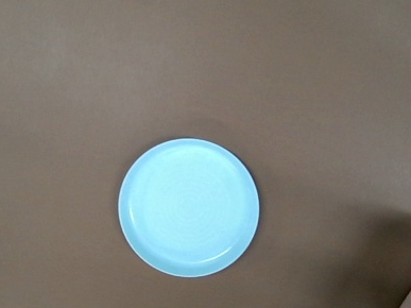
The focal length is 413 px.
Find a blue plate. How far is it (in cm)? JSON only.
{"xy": [188, 206], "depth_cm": 55.5}
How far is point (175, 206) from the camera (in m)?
0.556
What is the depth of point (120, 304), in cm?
58.7
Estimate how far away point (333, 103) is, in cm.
53.3
